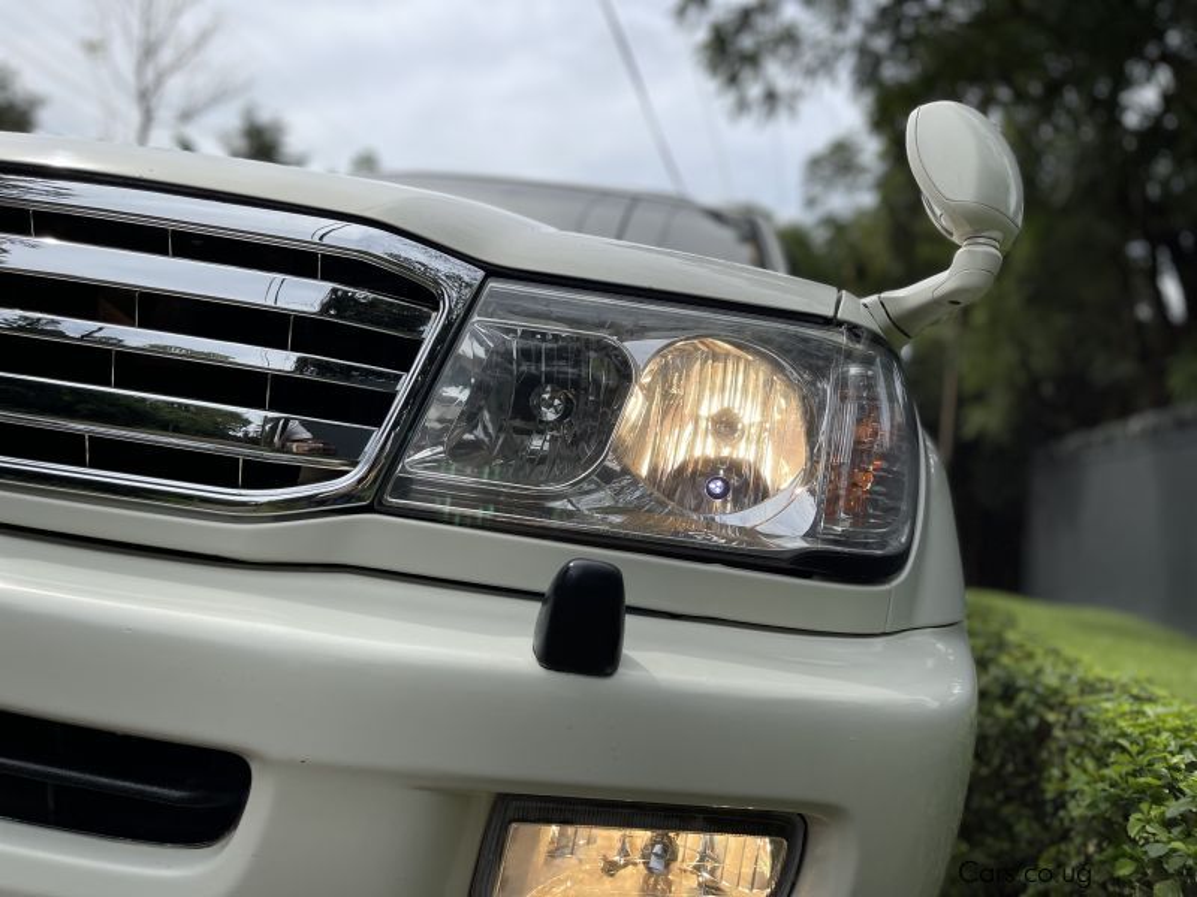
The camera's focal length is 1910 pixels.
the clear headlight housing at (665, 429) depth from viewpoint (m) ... 1.62
